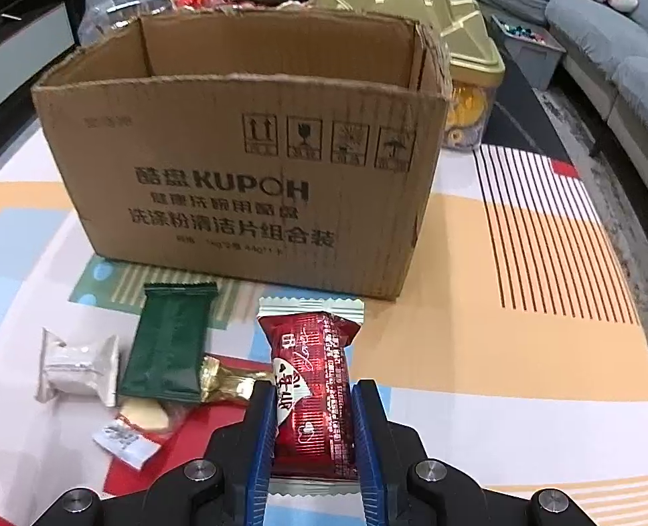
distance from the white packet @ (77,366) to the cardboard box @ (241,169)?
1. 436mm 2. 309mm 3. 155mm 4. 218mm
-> 3
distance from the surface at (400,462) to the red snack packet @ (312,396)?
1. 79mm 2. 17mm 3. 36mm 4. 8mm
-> 3
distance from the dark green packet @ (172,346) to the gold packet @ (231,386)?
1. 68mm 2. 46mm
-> 2
